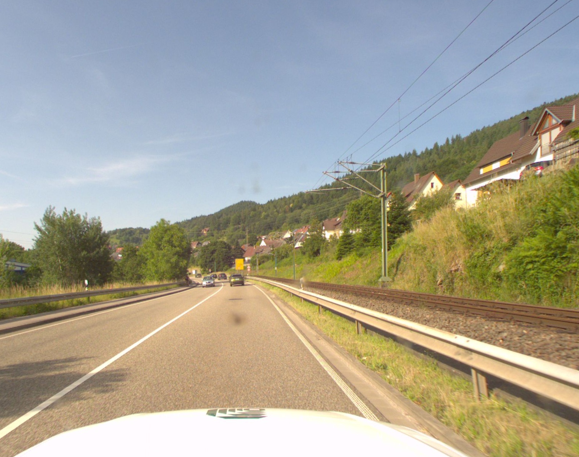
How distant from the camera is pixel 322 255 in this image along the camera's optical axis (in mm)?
60662

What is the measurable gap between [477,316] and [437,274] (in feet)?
35.7

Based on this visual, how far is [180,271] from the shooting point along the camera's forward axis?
160 feet

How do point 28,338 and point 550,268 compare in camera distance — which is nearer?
point 28,338

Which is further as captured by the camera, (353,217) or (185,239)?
(353,217)

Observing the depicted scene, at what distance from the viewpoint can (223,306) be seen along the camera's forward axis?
53.4ft

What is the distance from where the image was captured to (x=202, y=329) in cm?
918

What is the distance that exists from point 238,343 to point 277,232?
52328 millimetres

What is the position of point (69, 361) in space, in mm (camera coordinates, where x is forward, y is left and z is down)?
(5456, 3780, 2243)

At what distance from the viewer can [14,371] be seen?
189 inches

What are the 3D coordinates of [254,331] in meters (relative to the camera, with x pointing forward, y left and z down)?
(8.85, 0.94, 2.57)

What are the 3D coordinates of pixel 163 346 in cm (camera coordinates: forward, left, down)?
(698, 264, 241)

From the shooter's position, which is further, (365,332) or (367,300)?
(367,300)

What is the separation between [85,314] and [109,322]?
3.52 meters

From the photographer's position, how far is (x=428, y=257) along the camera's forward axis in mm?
19690

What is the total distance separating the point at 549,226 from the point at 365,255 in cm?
2842

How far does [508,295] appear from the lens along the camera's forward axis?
13206mm

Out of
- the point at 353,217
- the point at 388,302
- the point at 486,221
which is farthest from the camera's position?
the point at 353,217

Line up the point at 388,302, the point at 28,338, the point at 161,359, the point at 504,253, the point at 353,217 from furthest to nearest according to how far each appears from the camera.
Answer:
the point at 353,217
the point at 504,253
the point at 388,302
the point at 28,338
the point at 161,359

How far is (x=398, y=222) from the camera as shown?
35.7 metres

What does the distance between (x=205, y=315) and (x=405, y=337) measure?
8701 millimetres

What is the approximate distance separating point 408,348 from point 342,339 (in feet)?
4.92

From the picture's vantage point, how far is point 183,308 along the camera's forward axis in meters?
15.4
